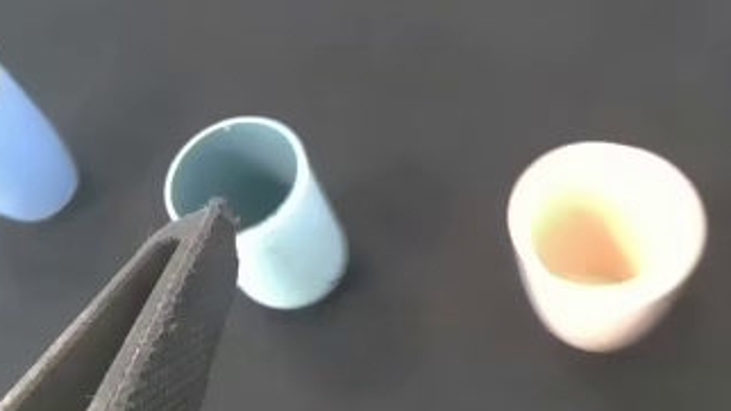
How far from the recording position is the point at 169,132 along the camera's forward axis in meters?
0.534

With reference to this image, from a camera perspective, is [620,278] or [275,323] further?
[275,323]

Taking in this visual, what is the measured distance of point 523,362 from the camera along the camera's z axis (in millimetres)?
394

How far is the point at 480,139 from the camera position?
472 mm

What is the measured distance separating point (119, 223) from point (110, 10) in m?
0.199

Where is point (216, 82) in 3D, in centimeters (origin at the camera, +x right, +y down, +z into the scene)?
(-10.3, -8.5, 54.7)

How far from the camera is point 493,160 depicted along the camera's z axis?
463mm

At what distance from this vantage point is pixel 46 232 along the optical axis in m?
0.515

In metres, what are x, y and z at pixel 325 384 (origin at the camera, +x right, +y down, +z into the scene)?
(-0.022, 0.102, 0.415)

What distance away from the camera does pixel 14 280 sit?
0.502 meters

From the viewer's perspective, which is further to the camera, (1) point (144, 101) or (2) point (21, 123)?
(1) point (144, 101)

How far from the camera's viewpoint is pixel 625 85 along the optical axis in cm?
46.9

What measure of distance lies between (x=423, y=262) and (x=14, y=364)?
25.8cm

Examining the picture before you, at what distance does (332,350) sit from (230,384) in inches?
2.44

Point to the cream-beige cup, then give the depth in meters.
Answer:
[607,241], 0.370 meters

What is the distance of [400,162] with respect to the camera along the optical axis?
0.477 metres

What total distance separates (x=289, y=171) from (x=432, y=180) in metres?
0.096

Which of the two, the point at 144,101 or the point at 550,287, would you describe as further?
the point at 144,101

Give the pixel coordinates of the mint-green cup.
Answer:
(266, 219)
